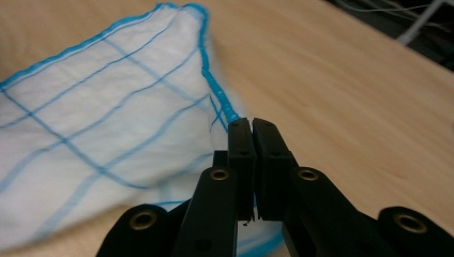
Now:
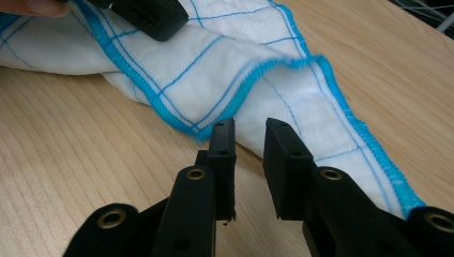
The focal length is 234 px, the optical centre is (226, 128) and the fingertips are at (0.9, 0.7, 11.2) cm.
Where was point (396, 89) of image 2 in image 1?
[350, 94]
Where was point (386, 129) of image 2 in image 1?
[340, 130]
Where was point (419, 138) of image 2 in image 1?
[370, 137]
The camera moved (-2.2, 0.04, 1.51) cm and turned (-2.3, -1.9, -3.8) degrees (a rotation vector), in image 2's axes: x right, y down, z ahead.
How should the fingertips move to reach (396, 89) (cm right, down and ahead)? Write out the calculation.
In image 1: (350, 94)
Lens distortion: small
Without the rotation = (350, 94) rotated by (2.3, 1.9, 3.8) degrees = (363, 92)
Shift in x = 363 − 396 = -33 px
Pixels from centre = 363 − 226 = 137 px
Depth = (focal length × move right − pixels from centre × move ahead) / shift = (234 × (-2.2) − 137 × 1.51) / (-33) = (-514.8 − 206.87) / (-33) = -721.67 / (-33) = 21.9 cm
Right of the camera ≈ 16.1 cm
Down from the camera ≈ -3.7 cm
From the fingertips = (right, down, depth) − fingertips = (16.1, -3.7, 21.9) − (0.9, 0.7, 11.2) = (15.2, -4.4, 10.7) cm
Between the fingers? no
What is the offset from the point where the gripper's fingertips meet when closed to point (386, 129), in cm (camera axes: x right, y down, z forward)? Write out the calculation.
In image 1: (340, 130)
Lens distortion: small
Without the rotation = (340, 130) rotated by (2.3, 1.9, 3.8) degrees = (350, 129)
Shift in x = 350 − 386 = -36 px
Pixels from centre = 350 − 226 = 124 px
Depth = (focal length × move right − pixels from centre × move ahead) / shift = (234 × (-2.2) − 124 × 1.51) / (-36) = (-514.8 − 187.24) / (-36) = -702.04 / (-36) = 19.5 cm
Right of the camera = (x − centre x) × depth / focal length = (386 − 226) × 19.5 / 234 = 13.3 cm
Down from the camera = (y − centre y) × depth / focal length = (129 − 128) × 19.5 / 234 = 0.1 cm
From the fingertips = (right, down, depth) − fingertips = (13.3, 0.1, 19.5) − (0.9, 0.7, 11.2) = (12.4, -0.6, 8.3) cm
Between the fingers? no
